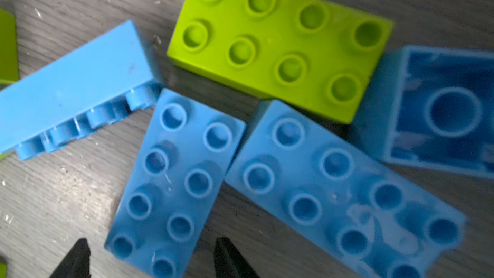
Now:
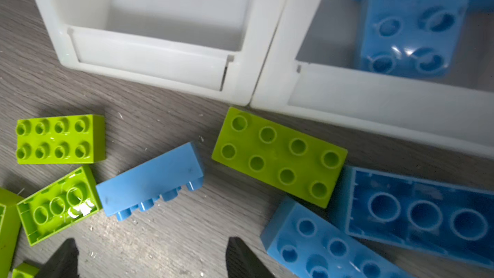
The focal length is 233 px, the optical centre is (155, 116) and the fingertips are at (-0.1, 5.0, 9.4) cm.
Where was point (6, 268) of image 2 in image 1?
out of view
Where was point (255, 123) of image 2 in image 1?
out of view
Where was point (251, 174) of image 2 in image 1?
[229, 73]
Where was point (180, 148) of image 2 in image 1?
[115, 31]
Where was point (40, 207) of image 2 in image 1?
out of view
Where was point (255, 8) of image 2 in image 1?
out of view
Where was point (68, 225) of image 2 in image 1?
out of view
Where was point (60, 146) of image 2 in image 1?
out of view
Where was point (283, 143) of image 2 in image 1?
[286, 13]
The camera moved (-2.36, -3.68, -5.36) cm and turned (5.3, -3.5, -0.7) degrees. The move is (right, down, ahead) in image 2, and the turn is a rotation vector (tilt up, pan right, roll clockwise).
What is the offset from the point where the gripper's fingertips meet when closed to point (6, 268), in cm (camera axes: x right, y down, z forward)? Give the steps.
In image 1: out of view, so can't triangulate
Depth ≈ 18.2 cm
Right of the camera ≈ -11.6 cm
Down from the camera ≈ 11.2 cm
Offset = (right, down, depth) - fingertips = (-11.6, 11.2, 18.2) - (-0.1, 5.0, 9.4) = (-11.5, 6.2, 8.8) cm
Between the fingers? no
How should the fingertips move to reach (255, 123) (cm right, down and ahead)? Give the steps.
In image 1: out of view, so can't triangulate
Depth ≈ 13.3 cm
Right of the camera = (x - centre x) * depth / focal length = (255 - 155) * 13.3 / 233 = 5.7 cm
Down from the camera = (y - centre y) * depth / focal length = (123 - 116) * 13.3 / 233 = 0.4 cm
Offset = (right, down, depth) - fingertips = (5.7, 0.4, 13.3) - (-0.1, 5.0, 9.4) = (5.8, -4.6, 3.9) cm
Between the fingers? no
